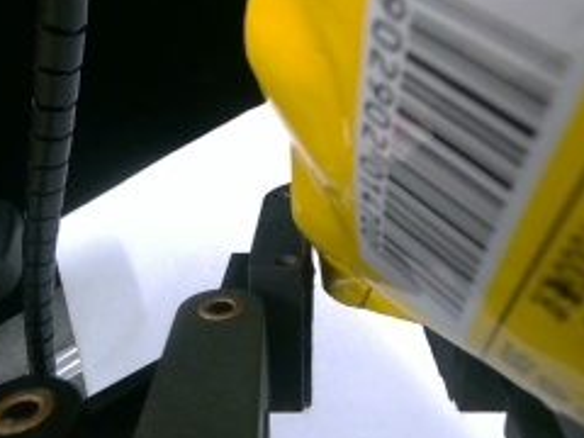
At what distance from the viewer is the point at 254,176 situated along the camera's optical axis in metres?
0.366

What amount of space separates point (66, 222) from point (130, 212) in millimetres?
56

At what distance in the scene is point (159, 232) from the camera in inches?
14.06

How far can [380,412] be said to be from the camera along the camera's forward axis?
8.68 inches

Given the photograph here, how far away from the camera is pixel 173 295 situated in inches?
12.26

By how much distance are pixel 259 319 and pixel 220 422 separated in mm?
18

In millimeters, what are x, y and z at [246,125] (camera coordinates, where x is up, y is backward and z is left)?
(73, -413, 34)

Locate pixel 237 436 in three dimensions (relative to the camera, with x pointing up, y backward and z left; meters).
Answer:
(-0.022, -0.055, 0.005)

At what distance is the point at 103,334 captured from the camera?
30.9cm

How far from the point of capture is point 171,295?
1.023ft

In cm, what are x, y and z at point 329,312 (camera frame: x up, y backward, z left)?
(-4.6, -26.5, -1.9)

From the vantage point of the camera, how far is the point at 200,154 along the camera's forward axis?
1.330 feet

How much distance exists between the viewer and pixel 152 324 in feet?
0.988

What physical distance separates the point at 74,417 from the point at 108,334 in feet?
0.862

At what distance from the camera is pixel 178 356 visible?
66mm

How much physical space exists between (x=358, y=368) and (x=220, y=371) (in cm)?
18.6
